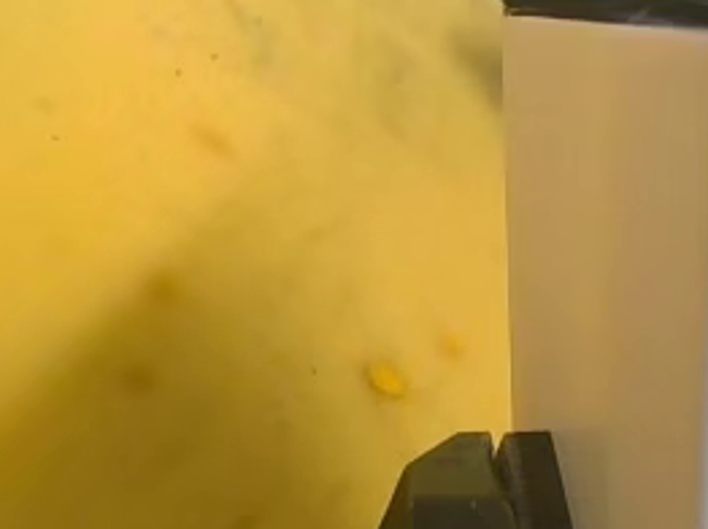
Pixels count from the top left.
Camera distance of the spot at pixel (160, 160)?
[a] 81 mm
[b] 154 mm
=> b
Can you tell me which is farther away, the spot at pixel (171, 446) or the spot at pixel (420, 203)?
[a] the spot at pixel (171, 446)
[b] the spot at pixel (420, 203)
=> b
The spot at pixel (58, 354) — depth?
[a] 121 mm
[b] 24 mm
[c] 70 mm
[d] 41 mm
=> a
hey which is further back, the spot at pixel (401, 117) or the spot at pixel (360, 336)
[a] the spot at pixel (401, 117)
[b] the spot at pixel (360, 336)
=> a
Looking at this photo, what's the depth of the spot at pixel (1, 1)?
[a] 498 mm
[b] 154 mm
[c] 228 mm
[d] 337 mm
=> b
